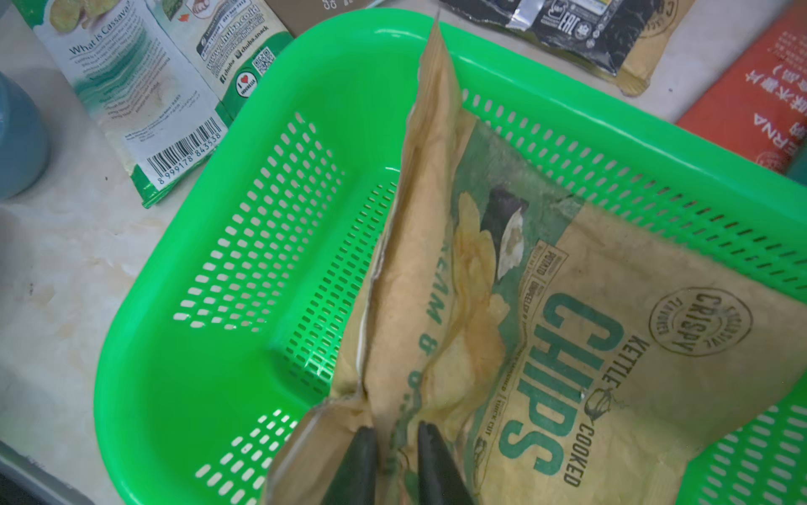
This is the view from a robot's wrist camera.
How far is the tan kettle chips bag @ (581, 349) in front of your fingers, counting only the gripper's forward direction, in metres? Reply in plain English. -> Looking down the gripper's axis, the fingertips are behind the tan kettle chips bag @ (581, 349) by 0.083 metres.
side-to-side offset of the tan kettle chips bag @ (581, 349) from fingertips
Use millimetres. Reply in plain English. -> In the left-right direction, the tan kettle chips bag @ (581, 349) is displaced from the claw by 120 millimetres right.
